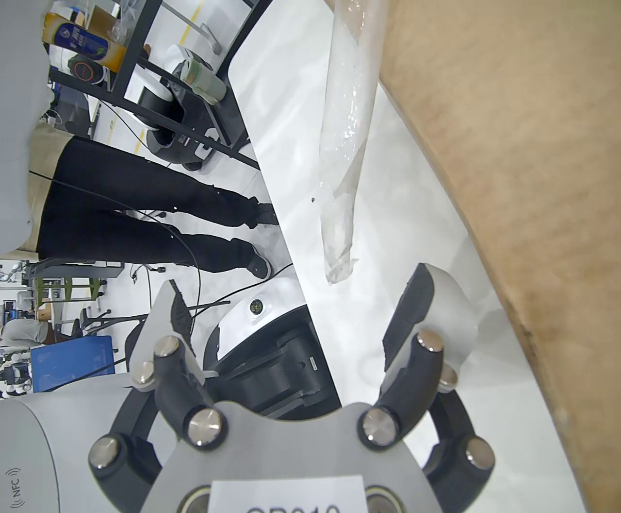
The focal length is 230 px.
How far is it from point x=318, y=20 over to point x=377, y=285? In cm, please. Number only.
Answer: 39.2
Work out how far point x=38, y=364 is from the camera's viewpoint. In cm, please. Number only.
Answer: 110.3
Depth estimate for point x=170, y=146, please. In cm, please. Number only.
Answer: 123.2
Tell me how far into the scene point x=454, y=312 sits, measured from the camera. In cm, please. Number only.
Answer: 7.8
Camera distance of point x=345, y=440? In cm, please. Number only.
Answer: 5.7
